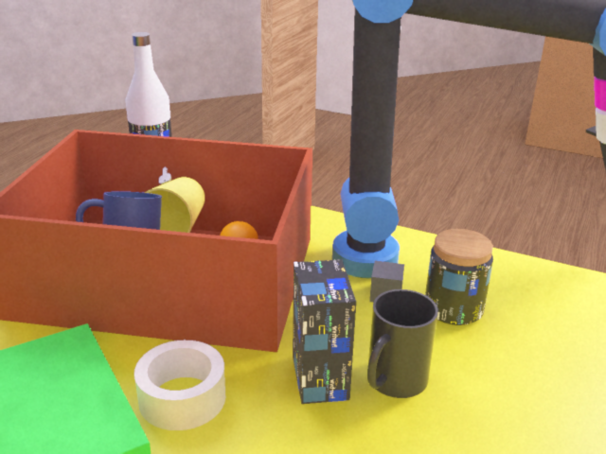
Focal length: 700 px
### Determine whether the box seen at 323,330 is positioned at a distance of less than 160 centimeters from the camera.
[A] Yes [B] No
A

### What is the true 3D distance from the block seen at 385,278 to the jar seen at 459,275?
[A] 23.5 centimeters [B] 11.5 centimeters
B

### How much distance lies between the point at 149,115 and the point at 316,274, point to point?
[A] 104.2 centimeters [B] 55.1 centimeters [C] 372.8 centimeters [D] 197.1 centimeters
B

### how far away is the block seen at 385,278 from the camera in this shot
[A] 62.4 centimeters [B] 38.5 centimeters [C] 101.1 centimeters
C

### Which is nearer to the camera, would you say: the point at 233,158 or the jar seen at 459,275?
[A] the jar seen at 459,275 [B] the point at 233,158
A

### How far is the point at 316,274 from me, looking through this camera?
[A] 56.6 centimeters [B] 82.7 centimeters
B

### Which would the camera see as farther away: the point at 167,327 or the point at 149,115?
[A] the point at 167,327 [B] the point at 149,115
B

